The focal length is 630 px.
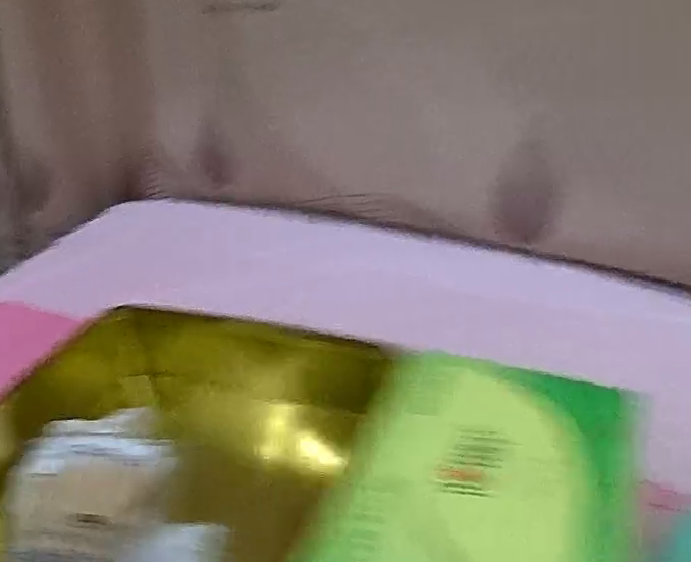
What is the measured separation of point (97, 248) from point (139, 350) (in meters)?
0.239

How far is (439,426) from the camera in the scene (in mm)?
209

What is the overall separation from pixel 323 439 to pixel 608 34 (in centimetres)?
32.2

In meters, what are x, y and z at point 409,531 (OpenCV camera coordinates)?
(0.019, 0.070, 0.168)

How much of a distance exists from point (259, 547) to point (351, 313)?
0.195 m

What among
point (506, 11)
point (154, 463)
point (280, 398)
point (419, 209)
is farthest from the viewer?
point (419, 209)

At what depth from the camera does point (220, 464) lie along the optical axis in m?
0.284

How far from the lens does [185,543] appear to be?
0.663 ft

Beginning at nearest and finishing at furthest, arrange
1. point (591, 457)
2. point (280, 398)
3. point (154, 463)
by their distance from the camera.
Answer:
point (591, 457) < point (154, 463) < point (280, 398)

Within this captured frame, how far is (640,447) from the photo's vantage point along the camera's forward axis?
286 millimetres

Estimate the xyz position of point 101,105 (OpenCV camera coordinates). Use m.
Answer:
(-0.247, -0.197, 0.613)

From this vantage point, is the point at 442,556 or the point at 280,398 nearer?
the point at 442,556

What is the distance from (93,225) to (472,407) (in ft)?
1.634

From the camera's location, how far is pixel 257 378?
1.063 ft

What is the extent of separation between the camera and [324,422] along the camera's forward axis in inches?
12.06

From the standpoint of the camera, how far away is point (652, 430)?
0.296 metres

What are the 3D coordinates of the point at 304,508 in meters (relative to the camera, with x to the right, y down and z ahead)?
(-0.017, 0.097, 0.257)

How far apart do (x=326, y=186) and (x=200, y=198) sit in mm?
154

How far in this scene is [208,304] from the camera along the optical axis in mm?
431

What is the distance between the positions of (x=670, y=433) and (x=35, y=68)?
0.610 meters

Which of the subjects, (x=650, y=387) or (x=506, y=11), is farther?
(x=506, y=11)

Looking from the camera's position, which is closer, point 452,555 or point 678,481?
point 452,555

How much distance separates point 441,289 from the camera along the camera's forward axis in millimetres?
427
